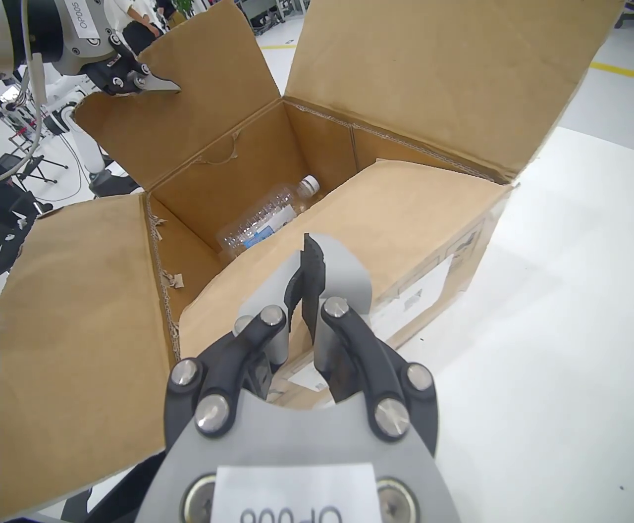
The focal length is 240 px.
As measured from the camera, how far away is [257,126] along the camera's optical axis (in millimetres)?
337

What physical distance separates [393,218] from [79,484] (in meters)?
0.23

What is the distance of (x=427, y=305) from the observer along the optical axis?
19.7 cm

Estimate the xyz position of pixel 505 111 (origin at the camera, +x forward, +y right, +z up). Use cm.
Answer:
(14.1, 13.0, 9.3)

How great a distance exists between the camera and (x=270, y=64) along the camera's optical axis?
2927 mm

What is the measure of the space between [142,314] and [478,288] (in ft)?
1.06

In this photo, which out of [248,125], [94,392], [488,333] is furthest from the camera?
[248,125]

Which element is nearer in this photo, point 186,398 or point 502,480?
point 186,398

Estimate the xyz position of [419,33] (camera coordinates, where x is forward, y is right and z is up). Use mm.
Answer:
(177, 94, 180)

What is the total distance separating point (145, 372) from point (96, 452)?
4.4 cm

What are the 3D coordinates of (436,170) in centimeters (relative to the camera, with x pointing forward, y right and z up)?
(17.9, 10.2, 6.5)

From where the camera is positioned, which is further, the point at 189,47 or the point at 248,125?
the point at 248,125

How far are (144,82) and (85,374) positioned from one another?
0.27 m

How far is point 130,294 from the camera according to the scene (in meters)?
0.18

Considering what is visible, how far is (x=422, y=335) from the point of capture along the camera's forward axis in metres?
0.25

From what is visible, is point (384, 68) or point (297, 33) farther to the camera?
point (297, 33)

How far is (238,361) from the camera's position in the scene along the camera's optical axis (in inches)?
2.77

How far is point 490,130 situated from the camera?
149mm

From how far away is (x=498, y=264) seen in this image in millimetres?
263

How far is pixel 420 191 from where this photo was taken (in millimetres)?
171

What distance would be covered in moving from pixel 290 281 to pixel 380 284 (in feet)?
0.19

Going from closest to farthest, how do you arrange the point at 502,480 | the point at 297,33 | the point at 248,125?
1. the point at 502,480
2. the point at 248,125
3. the point at 297,33
